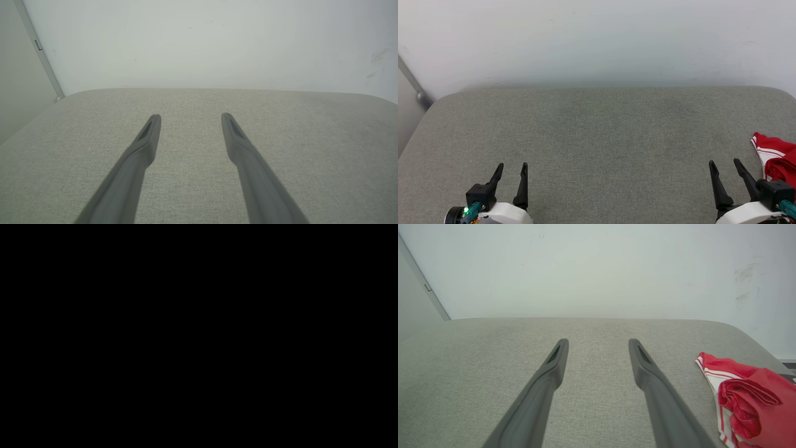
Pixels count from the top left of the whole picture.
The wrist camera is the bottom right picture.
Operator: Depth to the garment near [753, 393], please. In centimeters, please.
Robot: 19.2 centimeters.
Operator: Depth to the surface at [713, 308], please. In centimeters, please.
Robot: 59.1 centimeters.
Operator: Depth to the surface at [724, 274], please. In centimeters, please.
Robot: 52.2 centimeters.
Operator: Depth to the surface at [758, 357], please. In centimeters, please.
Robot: 31.3 centimeters.
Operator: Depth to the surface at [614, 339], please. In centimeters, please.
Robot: 38.3 centimeters.
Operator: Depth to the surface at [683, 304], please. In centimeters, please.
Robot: 60.1 centimeters.
